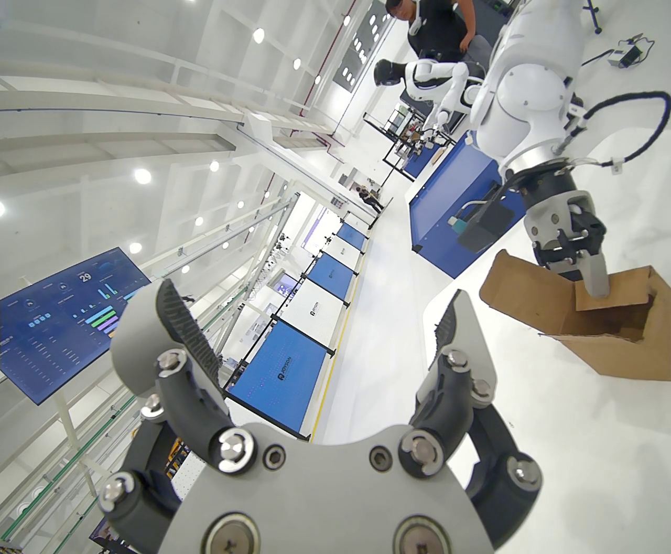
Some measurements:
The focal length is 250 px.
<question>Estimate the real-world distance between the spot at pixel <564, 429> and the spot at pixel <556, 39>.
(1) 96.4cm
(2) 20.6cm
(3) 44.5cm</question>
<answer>(3)</answer>
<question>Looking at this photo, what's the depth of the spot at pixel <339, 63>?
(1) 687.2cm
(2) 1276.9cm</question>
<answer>(1)</answer>
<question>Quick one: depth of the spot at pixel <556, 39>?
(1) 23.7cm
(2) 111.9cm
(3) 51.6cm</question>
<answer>(1)</answer>
